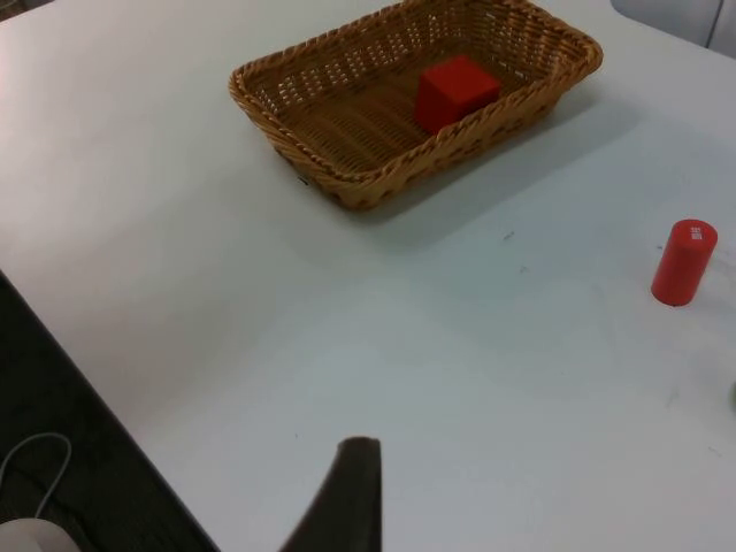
From the viewpoint of this photo, the point at x=174, y=522 is 1204 millimetres away.
Looking through the camera, the point at x=304, y=362 is about 481 millimetres away.
A string stretched from the point at x=627, y=53 to the point at x=136, y=478 would measure 1041 millimetres.
The depth of the point at x=136, y=478 is 1263 millimetres.
Comparing the point at x=155, y=55 and the point at x=209, y=251, the smaller distance from the camera belongs to the point at x=209, y=251.
The camera is separated from the point at x=707, y=37 by 744 millimetres.
Measured from the camera, the point at x=627, y=53 is 723 millimetres away.
